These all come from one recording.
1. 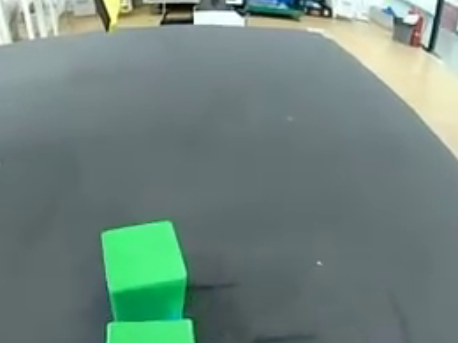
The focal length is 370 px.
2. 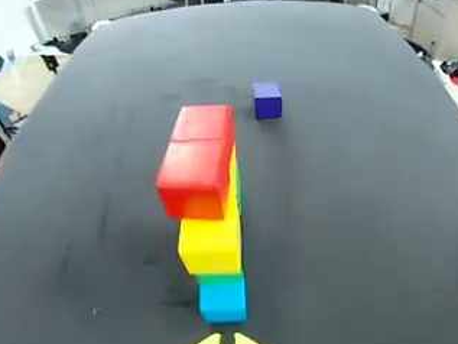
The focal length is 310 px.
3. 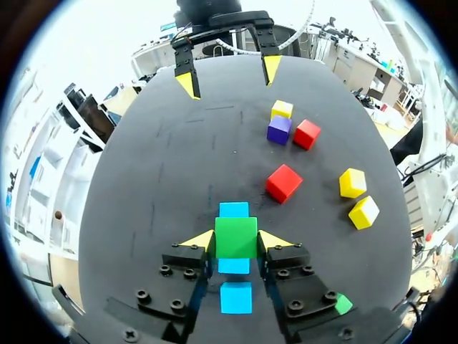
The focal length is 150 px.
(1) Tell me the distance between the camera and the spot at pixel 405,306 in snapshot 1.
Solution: About 202 millimetres from the camera.
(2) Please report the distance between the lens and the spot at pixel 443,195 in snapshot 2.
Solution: The camera is 261 millimetres from the spot at pixel 443,195 in snapshot 2.
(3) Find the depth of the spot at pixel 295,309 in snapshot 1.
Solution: The camera is 193 millimetres from the spot at pixel 295,309 in snapshot 1.
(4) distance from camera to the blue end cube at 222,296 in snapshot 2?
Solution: The camera is 187 millimetres from the blue end cube at 222,296 in snapshot 2.
